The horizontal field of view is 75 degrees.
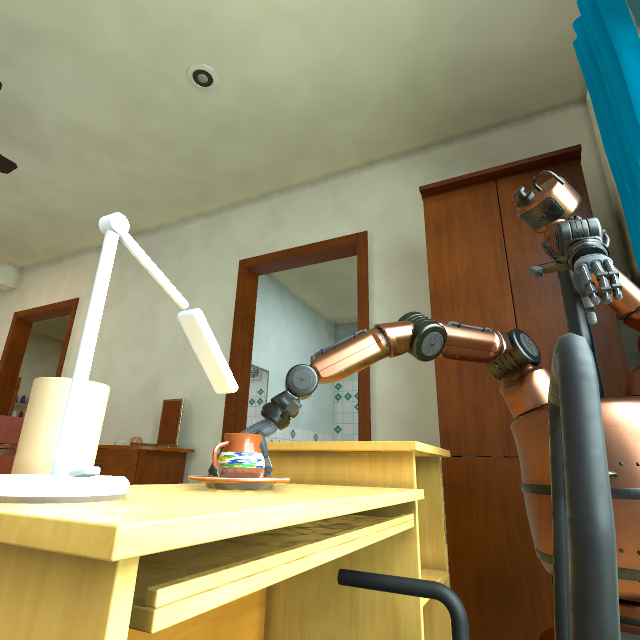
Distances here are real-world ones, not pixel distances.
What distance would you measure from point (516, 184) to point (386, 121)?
3.512 ft

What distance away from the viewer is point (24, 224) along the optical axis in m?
3.904

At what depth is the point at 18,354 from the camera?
4.477 meters

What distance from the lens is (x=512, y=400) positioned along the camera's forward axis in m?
1.045

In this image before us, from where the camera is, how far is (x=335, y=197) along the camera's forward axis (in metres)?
3.076

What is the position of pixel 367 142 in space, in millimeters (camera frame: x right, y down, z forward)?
(322, -1202, 2825)

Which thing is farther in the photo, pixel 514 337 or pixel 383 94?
pixel 383 94

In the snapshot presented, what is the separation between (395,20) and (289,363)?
3.626 m

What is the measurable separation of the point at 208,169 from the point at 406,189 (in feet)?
4.826

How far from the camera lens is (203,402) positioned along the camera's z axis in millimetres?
3017

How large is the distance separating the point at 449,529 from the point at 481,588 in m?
0.210

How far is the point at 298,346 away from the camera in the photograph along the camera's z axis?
17.225 ft

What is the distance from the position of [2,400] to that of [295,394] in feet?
15.605

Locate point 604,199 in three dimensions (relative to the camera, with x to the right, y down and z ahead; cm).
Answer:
(152.8, -64.7, 224.0)

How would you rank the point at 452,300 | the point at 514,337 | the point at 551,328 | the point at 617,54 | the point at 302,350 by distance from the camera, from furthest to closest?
the point at 302,350
the point at 452,300
the point at 551,328
the point at 617,54
the point at 514,337

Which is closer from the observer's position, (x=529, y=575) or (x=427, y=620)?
(x=427, y=620)

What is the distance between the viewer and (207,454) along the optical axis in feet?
9.377

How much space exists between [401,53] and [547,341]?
1.670 meters

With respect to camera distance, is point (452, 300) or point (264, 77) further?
point (264, 77)

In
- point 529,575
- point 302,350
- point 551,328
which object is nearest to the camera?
point 529,575

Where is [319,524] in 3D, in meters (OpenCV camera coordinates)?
(-0.001, 0.377, 0.769)

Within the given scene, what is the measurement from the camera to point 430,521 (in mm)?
1171

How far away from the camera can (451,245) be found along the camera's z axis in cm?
198.9
